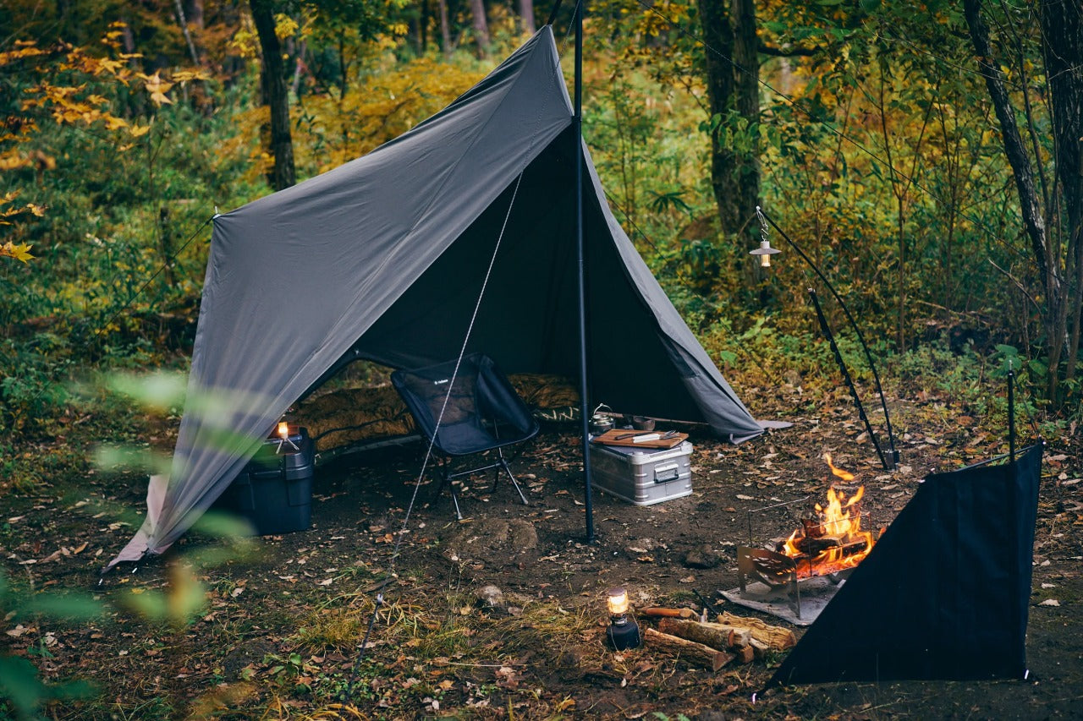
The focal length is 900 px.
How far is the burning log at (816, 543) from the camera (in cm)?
359.4
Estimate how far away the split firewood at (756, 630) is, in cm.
331.8
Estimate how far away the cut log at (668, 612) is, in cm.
355.5
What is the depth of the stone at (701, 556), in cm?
417.6
